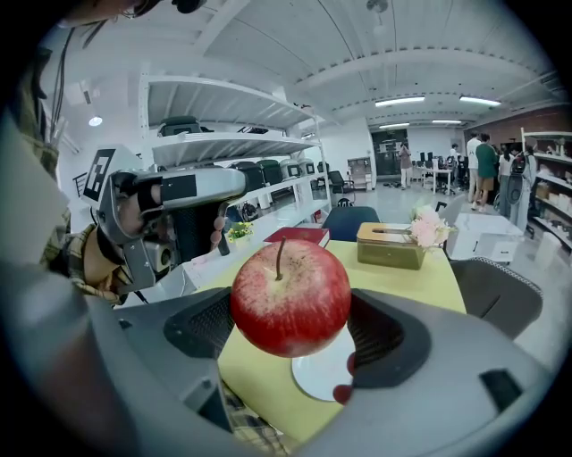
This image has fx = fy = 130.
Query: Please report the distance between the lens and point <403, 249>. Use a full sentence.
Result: The depth of point <403, 249> is 31.7 centimeters.
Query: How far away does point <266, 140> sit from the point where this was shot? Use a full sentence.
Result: Point <266, 140> has a depth from the camera of 102.0 centimeters.
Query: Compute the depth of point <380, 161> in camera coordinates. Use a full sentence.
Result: The estimated depth of point <380, 161> from the camera is 520.2 centimeters.
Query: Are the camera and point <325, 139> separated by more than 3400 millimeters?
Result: Yep
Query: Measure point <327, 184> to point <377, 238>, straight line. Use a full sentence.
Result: The segment joining point <327, 184> and point <377, 238> has a length of 176.9 centimeters.
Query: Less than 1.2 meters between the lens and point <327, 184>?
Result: Nope
